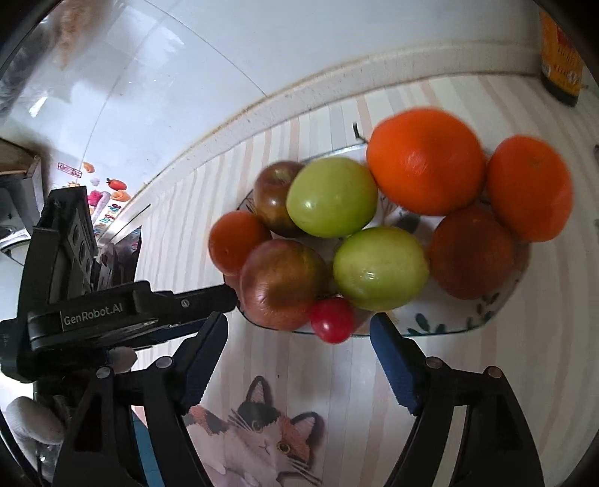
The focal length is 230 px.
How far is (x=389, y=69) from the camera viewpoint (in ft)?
0.61

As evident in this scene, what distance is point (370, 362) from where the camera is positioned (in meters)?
0.16

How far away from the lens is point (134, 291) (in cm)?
8.3

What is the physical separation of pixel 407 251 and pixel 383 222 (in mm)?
65

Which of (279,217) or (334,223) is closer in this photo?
(334,223)

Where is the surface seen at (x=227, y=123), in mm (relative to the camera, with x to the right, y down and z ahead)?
(-104, -193, 293)

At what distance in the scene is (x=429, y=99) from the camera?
0.18 metres

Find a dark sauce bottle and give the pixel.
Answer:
[562, 64]

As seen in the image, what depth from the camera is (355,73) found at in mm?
202

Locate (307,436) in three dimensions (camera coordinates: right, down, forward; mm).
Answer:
(8, 168, 166)

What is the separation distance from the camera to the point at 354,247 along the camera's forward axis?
5.15 inches

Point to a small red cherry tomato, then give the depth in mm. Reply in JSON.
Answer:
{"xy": [331, 320], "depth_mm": 134}

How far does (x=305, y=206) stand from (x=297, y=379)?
15.1 cm

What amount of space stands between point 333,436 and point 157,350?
32.9 centimetres

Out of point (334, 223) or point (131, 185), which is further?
point (131, 185)

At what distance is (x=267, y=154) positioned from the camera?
0.29 metres

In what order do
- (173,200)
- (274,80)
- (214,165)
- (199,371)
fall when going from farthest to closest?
(173,200) → (214,165) → (274,80) → (199,371)

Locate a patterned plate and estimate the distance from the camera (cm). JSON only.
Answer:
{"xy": [449, 326], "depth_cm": 11.6}

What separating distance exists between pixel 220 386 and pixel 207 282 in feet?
0.44

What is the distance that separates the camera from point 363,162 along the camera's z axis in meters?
0.18
